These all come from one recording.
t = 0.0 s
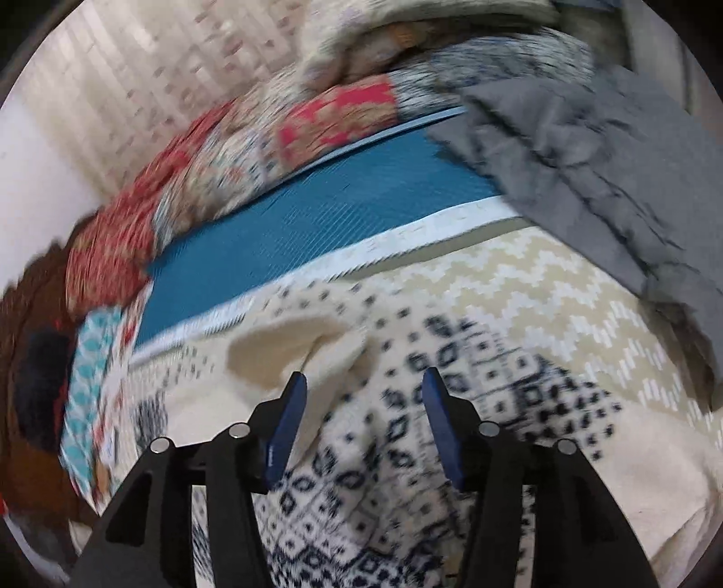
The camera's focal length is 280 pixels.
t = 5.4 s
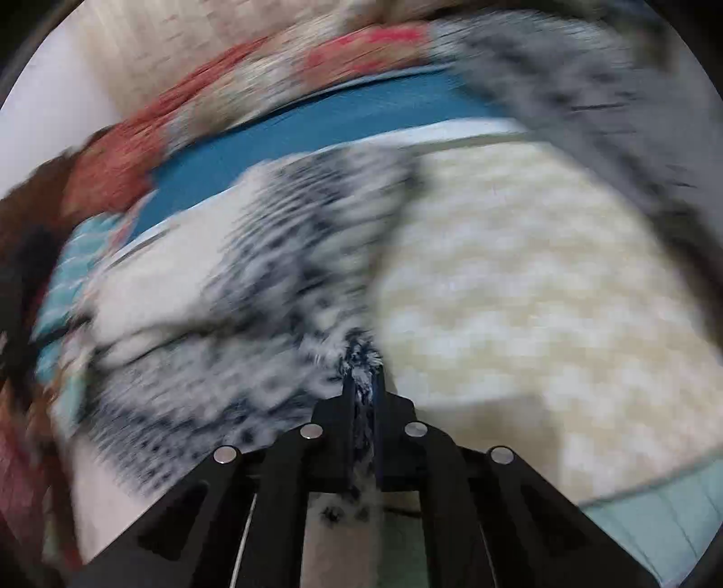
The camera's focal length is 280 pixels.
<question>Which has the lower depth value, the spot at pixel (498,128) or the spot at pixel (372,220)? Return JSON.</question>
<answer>{"value": "spot at pixel (372,220)"}</answer>
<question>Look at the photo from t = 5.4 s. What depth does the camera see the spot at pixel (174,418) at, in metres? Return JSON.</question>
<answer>{"value_m": 0.143}</answer>
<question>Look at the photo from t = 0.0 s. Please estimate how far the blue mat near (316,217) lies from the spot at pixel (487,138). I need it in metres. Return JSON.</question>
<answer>{"value_m": 0.242}</answer>
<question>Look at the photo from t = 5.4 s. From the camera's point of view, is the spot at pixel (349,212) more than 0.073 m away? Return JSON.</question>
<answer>{"value": true}</answer>
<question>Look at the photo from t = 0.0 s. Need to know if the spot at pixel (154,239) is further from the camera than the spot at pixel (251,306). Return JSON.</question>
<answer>{"value": true}</answer>
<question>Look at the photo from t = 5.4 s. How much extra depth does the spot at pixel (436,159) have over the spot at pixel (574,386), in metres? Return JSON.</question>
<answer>{"value_m": 0.116}</answer>
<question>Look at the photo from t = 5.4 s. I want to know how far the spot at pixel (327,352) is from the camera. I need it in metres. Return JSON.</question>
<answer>{"value_m": 0.133}</answer>
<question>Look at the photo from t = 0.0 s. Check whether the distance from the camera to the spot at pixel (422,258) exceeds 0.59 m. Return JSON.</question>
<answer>{"value": false}</answer>
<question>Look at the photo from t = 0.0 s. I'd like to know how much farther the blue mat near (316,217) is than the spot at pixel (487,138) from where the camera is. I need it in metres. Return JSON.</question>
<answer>{"value_m": 0.134}</answer>
